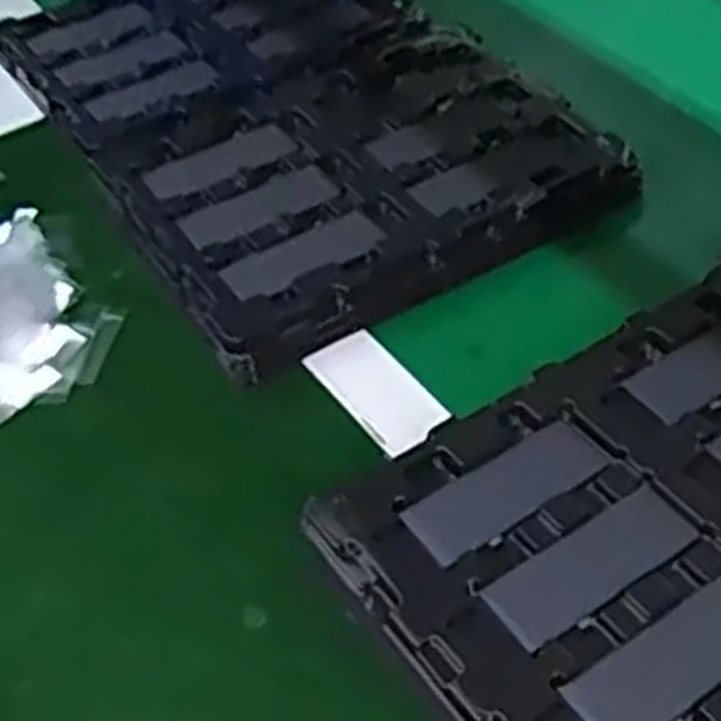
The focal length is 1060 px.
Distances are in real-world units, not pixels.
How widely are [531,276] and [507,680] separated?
0.287 meters

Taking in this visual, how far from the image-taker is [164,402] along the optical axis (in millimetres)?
600

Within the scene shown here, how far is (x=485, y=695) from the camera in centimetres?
39.8

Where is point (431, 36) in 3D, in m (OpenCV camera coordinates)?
(0.052, -0.219, 0.767)

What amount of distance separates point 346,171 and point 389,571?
311 mm

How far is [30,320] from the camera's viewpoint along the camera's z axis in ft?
2.229

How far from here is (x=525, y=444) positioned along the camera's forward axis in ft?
1.616

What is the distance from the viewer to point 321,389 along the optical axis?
0.590 m

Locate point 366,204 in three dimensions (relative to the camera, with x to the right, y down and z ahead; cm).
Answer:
(0.5, -9.1, 65.9)

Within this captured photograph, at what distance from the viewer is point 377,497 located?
0.482 m

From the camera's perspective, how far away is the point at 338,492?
0.489 metres

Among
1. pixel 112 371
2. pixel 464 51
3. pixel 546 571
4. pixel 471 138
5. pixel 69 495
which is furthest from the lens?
pixel 464 51

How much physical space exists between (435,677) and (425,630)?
0.024 meters

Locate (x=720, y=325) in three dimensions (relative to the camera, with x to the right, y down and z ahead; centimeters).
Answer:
(18.2, -1.9, 52.5)

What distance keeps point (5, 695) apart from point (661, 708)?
0.285 m

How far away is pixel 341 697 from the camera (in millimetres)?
456

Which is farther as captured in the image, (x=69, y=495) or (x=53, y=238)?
(x=53, y=238)

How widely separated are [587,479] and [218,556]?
0.596 feet

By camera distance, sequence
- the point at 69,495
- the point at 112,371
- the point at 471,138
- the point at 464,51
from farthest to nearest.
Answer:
1. the point at 464,51
2. the point at 471,138
3. the point at 112,371
4. the point at 69,495

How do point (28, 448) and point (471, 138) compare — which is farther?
point (471, 138)

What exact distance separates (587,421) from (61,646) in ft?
0.858

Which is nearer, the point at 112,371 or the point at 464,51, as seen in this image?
the point at 112,371

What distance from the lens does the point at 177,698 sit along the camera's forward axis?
18.55 inches
